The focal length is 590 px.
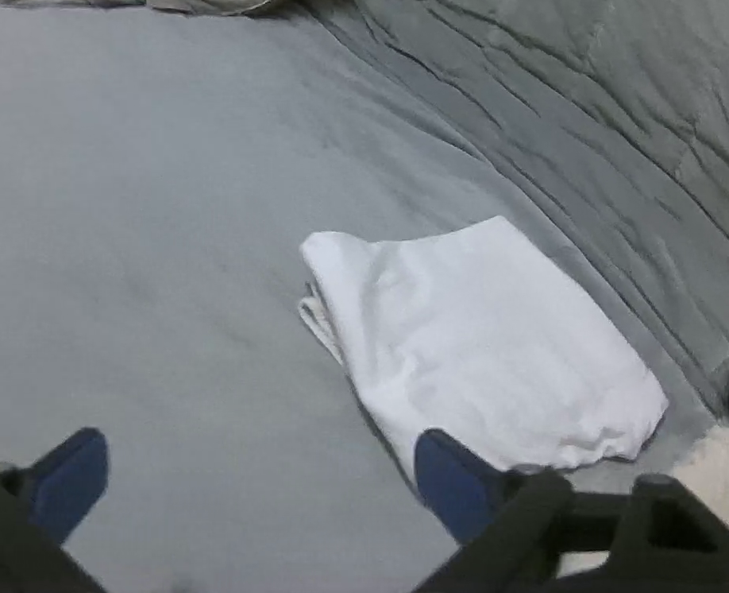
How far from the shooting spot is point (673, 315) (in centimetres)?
36.8

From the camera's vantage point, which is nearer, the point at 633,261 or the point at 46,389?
the point at 46,389

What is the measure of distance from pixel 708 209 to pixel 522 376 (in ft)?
0.76

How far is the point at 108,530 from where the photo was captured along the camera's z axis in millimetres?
191

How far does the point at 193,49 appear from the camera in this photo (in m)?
0.59

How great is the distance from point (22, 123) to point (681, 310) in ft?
1.62

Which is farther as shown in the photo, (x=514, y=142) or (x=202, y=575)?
(x=514, y=142)

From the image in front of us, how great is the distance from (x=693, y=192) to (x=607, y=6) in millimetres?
188

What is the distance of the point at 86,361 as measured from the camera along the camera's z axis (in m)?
0.25

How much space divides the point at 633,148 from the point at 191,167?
0.35m

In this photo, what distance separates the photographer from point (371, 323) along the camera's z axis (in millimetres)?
287

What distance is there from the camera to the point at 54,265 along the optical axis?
28.6 centimetres

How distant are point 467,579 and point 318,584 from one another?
154 mm

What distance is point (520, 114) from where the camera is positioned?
1.714 feet

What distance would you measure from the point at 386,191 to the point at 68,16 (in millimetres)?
491

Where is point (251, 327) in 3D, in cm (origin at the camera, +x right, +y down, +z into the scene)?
(-5.6, 1.6, 29.4)

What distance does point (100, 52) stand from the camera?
0.53m

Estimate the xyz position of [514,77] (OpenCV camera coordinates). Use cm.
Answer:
(15.5, -21.4, 55.4)

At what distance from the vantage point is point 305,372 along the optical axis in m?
0.28

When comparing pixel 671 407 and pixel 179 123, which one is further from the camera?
pixel 179 123

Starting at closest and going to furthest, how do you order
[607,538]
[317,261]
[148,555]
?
1. [607,538]
2. [148,555]
3. [317,261]

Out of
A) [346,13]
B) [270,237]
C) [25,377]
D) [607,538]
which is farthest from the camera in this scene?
[346,13]

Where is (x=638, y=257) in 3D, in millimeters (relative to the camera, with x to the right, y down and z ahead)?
(199, -28, 399)
